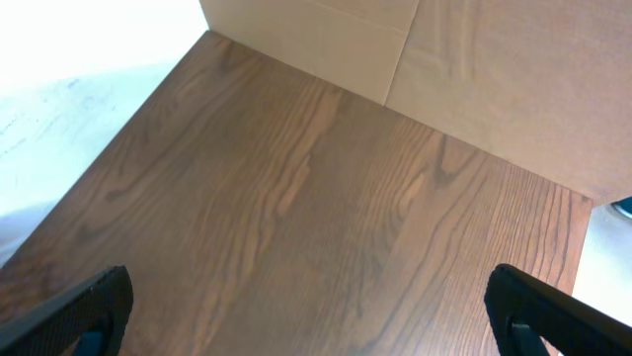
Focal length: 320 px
hey which is further back, the spot at (294, 61) or the spot at (266, 271)
A: the spot at (266, 271)
B: the spot at (294, 61)

B

hey which is further back, the spot at (464, 290) or the spot at (458, 153)
A: the spot at (464, 290)
B: the spot at (458, 153)

B

Give me the range from the camera to the spot at (93, 195).
A: 55.3 cm
B: 12.6 cm
C: 26.4 cm
D: 115.8 cm

A

Where along the depth axis is the spot at (98, 89), counting from the camera?
A: 52.3 cm
B: 107.7 cm
C: 25.4 cm
D: 12.3 cm

A

Where along the depth axis is the spot at (177, 251), counting from the camera?
A: 101.8 cm
B: 51.6 cm

B

how far the spot at (294, 61) from the spot at (458, 153)
A: 52.2 cm
B: 35.7 cm
C: 76.4 cm
D: 111.8 cm

B

